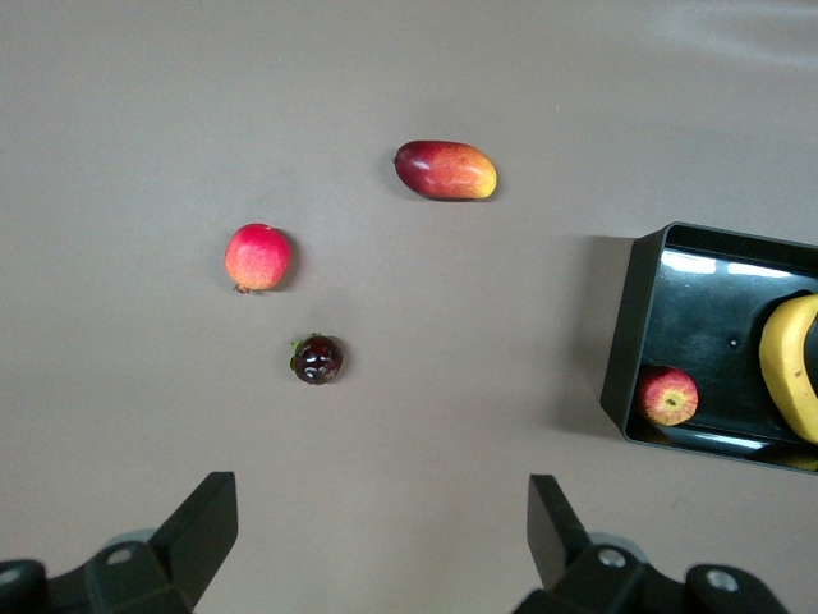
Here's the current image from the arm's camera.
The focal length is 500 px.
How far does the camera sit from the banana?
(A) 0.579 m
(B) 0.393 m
A

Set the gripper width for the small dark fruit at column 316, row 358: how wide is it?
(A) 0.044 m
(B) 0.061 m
B

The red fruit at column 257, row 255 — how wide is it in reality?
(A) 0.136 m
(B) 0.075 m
B

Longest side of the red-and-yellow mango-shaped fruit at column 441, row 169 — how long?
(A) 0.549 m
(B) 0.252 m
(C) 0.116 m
C

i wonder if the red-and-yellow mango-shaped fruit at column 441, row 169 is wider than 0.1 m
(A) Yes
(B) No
B

